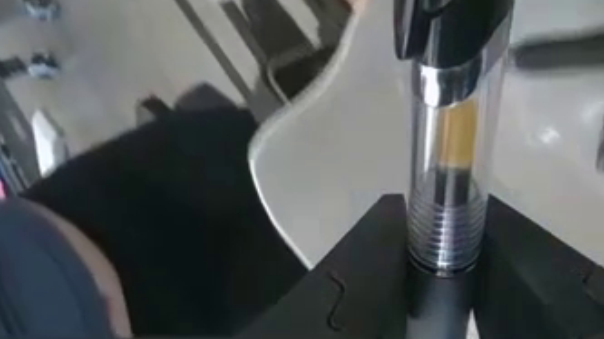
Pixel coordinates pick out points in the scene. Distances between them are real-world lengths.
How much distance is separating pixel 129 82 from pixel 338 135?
251.2cm

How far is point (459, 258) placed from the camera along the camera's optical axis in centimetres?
8.2

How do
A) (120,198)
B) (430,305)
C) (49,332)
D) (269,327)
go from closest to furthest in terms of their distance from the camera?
(269,327), (430,305), (49,332), (120,198)

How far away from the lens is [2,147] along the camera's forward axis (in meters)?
3.20

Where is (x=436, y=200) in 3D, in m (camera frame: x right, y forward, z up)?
(0.018, 0.077, -0.004)

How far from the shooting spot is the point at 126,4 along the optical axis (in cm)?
229.0

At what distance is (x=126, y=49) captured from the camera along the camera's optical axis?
246.4 centimetres

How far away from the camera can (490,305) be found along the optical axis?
0.09m

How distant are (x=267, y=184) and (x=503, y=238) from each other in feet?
0.37

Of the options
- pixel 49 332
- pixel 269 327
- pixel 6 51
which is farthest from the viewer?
pixel 6 51

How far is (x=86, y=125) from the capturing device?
3.26 m

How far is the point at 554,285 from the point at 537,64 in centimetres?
12.6

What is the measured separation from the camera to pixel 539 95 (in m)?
0.18

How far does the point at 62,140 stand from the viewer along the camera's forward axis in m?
1.22

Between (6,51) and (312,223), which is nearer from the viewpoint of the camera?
(312,223)

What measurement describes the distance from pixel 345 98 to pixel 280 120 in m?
0.03

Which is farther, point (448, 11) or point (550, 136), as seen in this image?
point (550, 136)

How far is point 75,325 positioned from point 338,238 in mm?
482

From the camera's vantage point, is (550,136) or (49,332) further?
(49,332)

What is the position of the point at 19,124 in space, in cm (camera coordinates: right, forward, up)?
(-144.0, 322.2, 24.4)

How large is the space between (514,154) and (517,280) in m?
0.14

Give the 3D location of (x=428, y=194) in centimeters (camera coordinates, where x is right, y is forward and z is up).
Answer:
(1.7, 7.7, -0.3)

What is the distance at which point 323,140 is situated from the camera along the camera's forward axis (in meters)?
0.20
